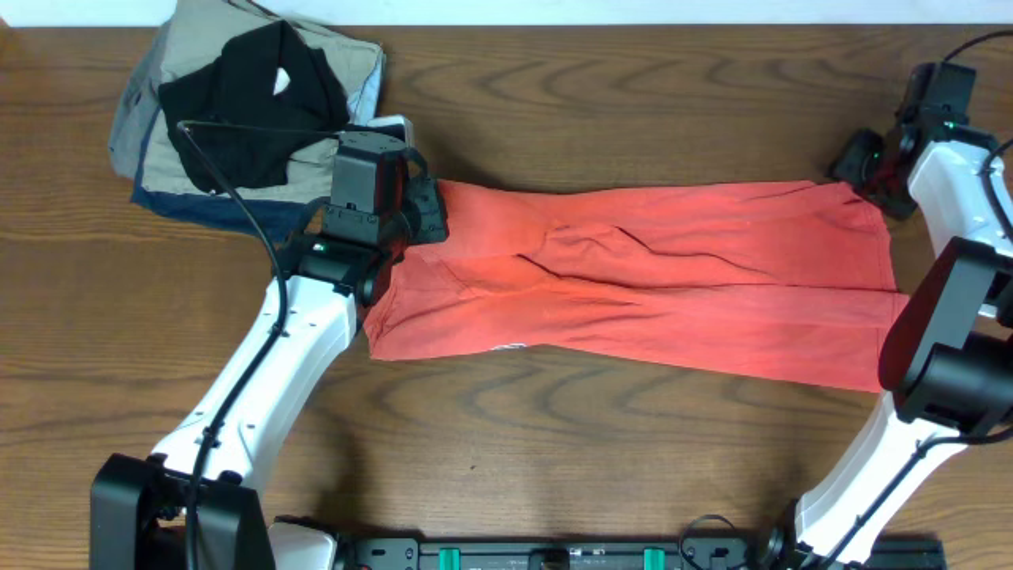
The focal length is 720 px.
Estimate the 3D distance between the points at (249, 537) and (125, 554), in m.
0.073
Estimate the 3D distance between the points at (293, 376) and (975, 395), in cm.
48.3
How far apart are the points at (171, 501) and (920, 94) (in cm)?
77.3
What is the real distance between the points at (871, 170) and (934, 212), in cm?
20.7
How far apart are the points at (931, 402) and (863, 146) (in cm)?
41.3
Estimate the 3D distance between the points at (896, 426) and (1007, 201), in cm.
20.4
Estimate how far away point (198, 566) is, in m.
0.414
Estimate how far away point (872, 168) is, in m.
0.806
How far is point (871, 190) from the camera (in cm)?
84.2
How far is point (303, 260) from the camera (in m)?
0.568
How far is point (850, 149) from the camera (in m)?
0.851
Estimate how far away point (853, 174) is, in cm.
85.1
